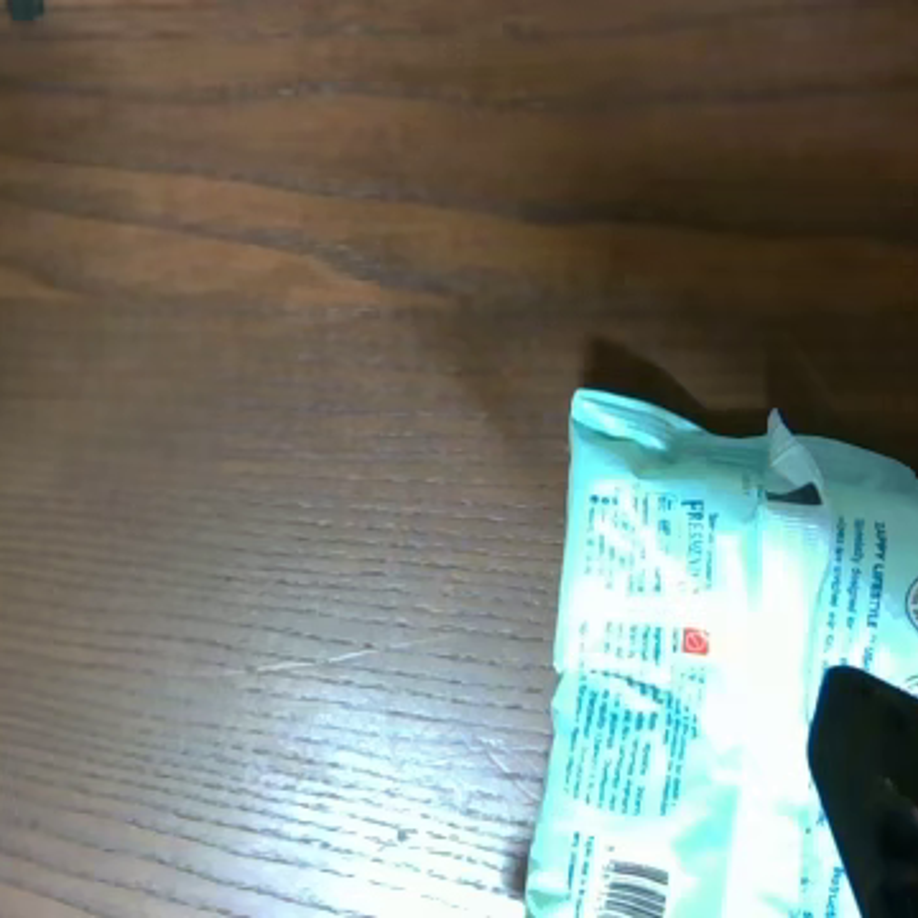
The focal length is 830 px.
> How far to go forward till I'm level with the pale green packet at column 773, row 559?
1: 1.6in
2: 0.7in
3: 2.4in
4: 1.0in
3
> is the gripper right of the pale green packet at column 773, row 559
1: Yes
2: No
2
